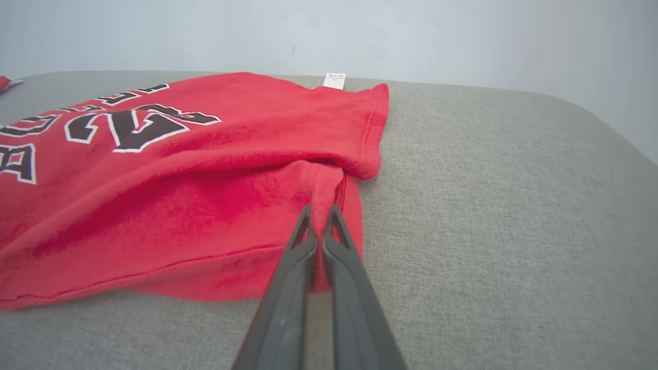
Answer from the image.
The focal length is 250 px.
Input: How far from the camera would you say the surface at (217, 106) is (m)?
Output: 0.235 m.
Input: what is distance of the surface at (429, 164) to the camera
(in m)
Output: 0.210 m.
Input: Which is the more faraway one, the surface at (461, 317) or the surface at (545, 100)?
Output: The surface at (545, 100).
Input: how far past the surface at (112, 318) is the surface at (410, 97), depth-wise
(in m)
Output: 0.178 m.
